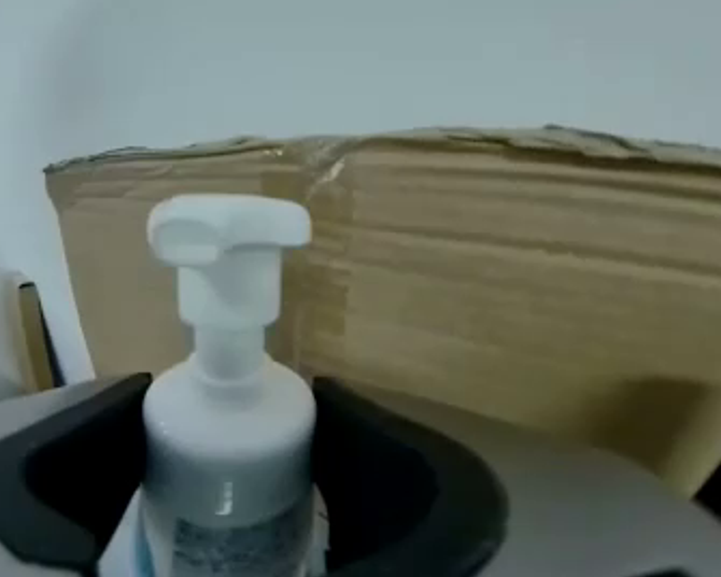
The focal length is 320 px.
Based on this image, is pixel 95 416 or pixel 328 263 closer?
pixel 95 416

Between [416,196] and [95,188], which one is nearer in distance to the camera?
[416,196]

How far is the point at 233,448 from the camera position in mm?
72

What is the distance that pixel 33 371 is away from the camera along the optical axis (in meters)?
0.472

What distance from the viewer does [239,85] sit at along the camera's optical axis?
127 mm

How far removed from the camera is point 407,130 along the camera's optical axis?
9.7 centimetres

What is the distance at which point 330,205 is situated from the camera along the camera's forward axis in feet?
0.367

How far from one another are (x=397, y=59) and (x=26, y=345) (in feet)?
2.639

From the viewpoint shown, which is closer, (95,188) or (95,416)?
(95,416)

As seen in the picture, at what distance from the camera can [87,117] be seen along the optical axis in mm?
185

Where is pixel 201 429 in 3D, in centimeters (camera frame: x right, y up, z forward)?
(-3.5, -3.5, 7.0)

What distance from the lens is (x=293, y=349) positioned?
14.2 centimetres

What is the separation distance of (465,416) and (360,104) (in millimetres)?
120

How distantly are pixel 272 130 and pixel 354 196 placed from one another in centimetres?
5.7

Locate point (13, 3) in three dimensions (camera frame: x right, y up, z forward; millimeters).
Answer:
(-485, 429, 178)

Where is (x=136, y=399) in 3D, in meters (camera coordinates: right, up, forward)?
(-0.055, -0.032, 0.070)

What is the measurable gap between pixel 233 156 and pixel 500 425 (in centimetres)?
14.7

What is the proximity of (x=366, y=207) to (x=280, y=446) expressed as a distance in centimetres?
7.5

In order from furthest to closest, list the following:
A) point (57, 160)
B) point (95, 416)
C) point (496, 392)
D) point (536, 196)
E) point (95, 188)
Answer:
point (57, 160) → point (95, 188) → point (496, 392) → point (536, 196) → point (95, 416)

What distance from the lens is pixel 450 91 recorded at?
10.3 centimetres

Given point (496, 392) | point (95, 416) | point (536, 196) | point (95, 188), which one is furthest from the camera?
point (95, 188)

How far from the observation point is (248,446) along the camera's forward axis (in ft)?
0.241
